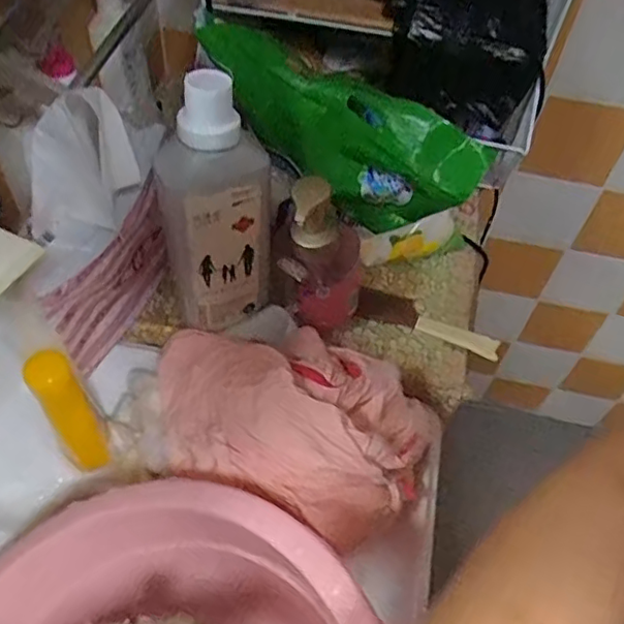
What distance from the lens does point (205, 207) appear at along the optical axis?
1.646 feet

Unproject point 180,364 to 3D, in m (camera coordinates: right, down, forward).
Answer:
(-0.129, 0.051, 0.597)

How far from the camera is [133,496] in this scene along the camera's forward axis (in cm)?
48.0

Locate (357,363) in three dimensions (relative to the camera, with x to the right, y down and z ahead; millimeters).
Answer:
(45, 50, 592)

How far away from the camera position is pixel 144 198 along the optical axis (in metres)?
0.555

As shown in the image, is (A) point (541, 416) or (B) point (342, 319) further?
(A) point (541, 416)

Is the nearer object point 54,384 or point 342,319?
point 54,384

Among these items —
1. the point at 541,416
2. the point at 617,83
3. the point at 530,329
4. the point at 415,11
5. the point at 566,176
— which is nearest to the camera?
the point at 415,11

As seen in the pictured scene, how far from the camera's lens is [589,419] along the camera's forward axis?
1651 mm

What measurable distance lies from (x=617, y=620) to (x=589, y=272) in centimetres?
109.9

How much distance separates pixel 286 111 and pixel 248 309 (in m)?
0.201

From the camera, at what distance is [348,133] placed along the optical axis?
547mm

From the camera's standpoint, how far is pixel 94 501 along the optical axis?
1.599 ft

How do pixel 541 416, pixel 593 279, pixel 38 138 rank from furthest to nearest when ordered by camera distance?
1. pixel 541 416
2. pixel 593 279
3. pixel 38 138

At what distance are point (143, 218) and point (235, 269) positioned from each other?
99 millimetres

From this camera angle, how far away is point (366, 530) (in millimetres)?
526

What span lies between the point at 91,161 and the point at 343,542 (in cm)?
36.9

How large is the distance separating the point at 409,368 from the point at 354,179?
21.0cm

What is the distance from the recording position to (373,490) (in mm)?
528

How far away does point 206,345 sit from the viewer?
0.603 m

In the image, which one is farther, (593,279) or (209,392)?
(593,279)

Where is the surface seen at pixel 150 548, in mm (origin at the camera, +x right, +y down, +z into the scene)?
(-133, 194, 500)

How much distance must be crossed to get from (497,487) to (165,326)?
1.449 meters
